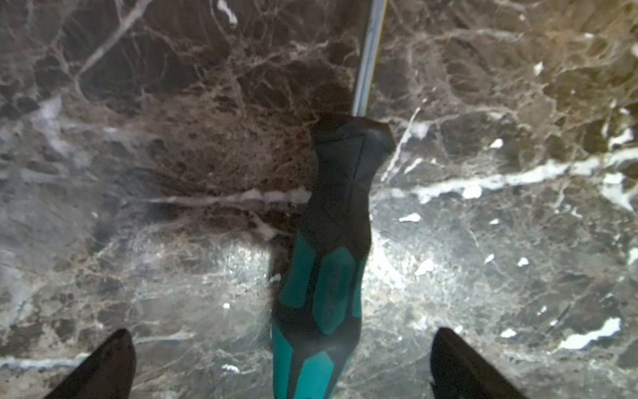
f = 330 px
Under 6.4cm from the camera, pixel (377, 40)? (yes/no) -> no
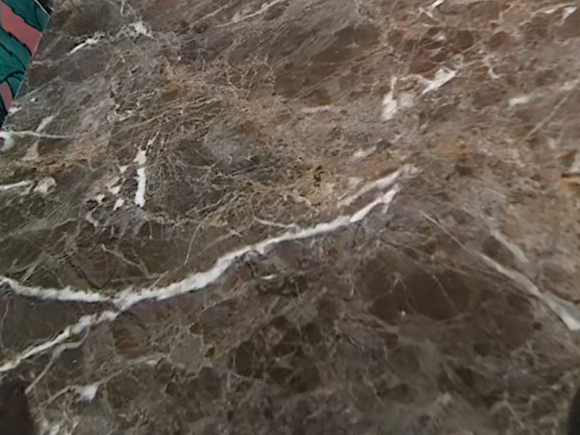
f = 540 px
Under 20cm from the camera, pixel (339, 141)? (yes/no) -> no
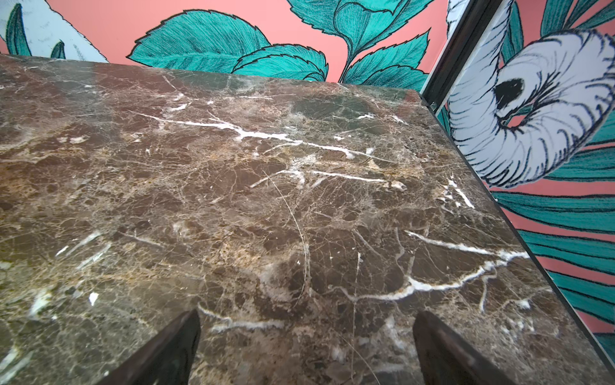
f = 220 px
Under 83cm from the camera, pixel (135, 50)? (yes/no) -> yes
